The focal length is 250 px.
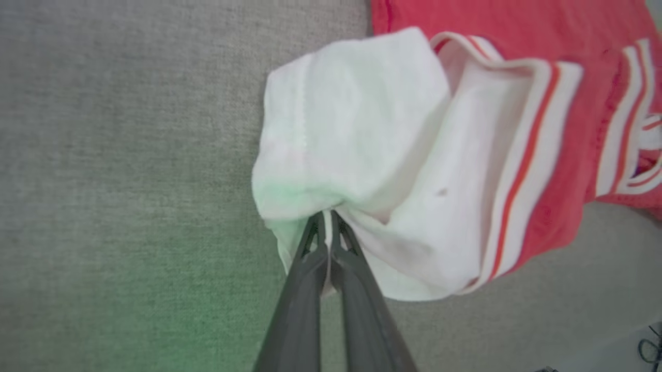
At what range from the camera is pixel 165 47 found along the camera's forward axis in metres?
0.098

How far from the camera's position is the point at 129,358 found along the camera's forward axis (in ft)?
0.310

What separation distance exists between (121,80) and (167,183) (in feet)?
0.142

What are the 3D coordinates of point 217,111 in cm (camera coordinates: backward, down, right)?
(-10.2, -2.7, -4.5)

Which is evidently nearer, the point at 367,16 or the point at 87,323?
the point at 87,323

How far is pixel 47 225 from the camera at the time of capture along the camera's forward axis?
0.286 ft

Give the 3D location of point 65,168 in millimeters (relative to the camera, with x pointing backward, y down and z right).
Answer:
(-89, -4, -97)

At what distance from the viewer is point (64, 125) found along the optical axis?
3.50 inches

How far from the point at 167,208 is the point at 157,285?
3.0 cm

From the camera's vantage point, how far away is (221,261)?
10.2 cm

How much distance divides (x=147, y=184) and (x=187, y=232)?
0.078ft

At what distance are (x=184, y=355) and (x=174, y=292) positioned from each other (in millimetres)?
27

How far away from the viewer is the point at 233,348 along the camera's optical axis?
4.08 inches

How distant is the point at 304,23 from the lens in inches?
4.38

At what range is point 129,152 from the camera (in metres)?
0.094

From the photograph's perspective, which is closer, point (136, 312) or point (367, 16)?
point (136, 312)

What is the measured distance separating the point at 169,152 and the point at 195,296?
5.8cm

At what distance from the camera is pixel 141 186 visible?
3.73 inches

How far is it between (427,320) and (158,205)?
143mm

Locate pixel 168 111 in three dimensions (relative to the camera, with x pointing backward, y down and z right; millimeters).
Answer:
(-98, -26, -63)
